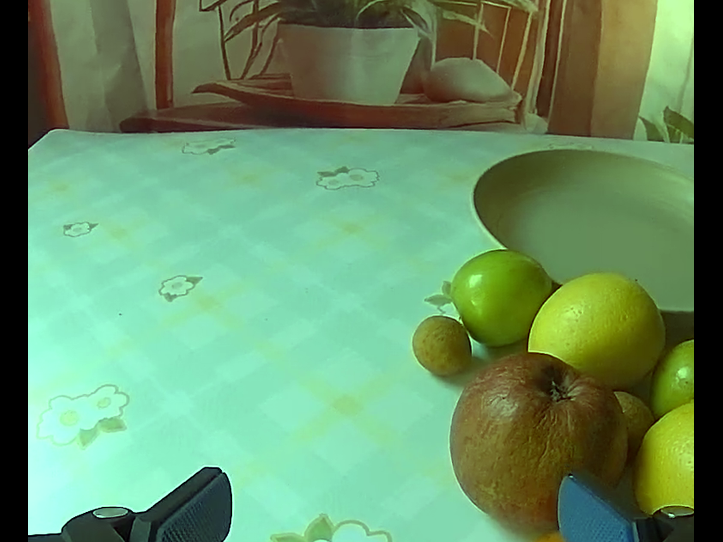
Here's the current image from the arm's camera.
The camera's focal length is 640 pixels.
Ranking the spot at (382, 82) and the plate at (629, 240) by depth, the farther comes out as the spot at (382, 82).
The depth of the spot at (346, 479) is 24 cm.
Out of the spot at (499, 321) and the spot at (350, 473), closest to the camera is the spot at (350, 473).
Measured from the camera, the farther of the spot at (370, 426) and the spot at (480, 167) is the spot at (480, 167).
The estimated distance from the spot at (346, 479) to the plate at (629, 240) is 25 cm.
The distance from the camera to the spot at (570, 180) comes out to 44 cm.
